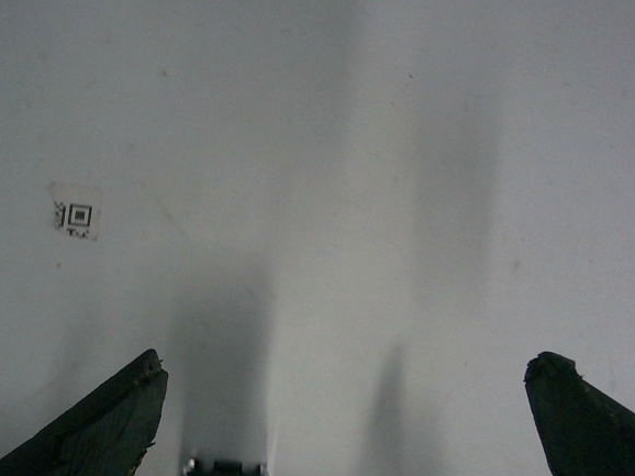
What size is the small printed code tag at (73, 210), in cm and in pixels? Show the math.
Physical size ≈ 1.9 cm
Edge pixels: (71, 235), (77, 185)
Size in pixels = √((77 − 71)² + (235 − 185)²) = 50 px
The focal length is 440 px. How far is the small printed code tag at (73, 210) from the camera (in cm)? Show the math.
Depth = focal length × physical size / size in pixels = 440 × 1.9 / 50 = 16.7 cm
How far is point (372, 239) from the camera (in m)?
0.173
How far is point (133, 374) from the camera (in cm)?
8.9
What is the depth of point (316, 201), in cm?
17.2
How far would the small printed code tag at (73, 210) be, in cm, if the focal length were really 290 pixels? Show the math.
Depth = focal length × physical size / size in pixels = 290 × 1.9 / 50 = 11.0 cm
